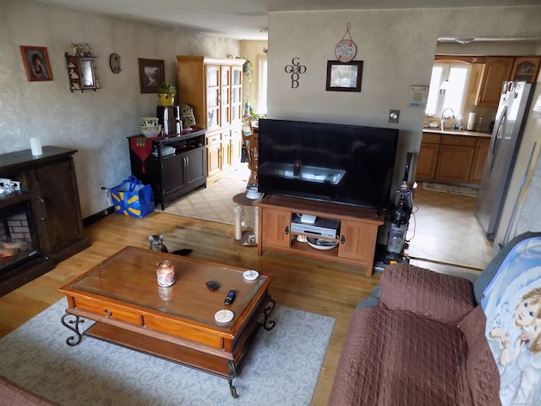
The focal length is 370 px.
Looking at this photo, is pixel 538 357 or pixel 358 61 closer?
pixel 538 357

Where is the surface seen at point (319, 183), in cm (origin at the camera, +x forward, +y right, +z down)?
(324, 44, -18)

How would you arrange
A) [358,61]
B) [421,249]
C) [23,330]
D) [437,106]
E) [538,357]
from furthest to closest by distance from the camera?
[437,106] > [421,249] > [358,61] > [23,330] > [538,357]

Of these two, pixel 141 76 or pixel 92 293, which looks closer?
pixel 92 293

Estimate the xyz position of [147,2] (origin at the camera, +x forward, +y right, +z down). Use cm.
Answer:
(305, -102, -166)

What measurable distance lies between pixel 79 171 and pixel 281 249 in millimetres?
2270

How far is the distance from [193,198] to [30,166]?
2252 millimetres

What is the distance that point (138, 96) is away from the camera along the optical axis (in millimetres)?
4461

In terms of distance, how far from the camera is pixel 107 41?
3.91m

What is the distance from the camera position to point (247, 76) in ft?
21.9

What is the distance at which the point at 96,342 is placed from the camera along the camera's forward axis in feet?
7.54

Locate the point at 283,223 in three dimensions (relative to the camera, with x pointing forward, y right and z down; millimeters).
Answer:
(3299, 118, 186)

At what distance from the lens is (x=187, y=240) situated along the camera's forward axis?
12.2ft

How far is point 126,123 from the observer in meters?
4.35

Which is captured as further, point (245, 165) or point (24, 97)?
point (245, 165)

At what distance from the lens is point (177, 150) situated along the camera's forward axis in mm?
4746

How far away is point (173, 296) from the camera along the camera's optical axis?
2084mm

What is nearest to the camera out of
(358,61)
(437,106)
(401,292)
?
(401,292)

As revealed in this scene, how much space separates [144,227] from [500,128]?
3997 millimetres

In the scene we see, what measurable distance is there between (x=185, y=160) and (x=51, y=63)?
182 cm

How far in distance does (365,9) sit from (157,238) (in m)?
2.46

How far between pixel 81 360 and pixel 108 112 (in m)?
2.81

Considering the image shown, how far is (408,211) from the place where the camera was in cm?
304
